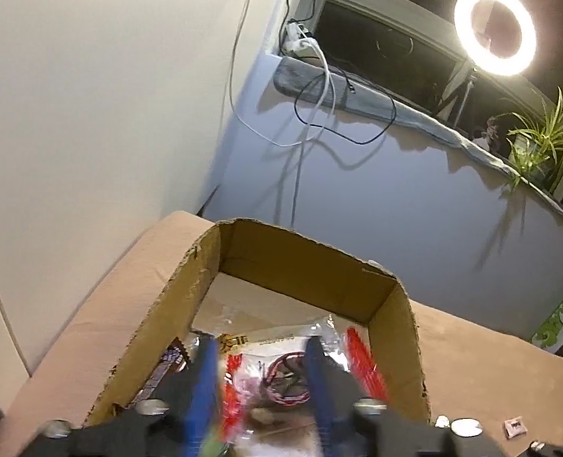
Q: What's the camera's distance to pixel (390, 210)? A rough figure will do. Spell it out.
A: Seventy-three centimetres
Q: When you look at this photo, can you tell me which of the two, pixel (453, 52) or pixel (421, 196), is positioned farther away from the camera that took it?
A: Pixel (453, 52)
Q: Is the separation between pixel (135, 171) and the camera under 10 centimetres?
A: Nope
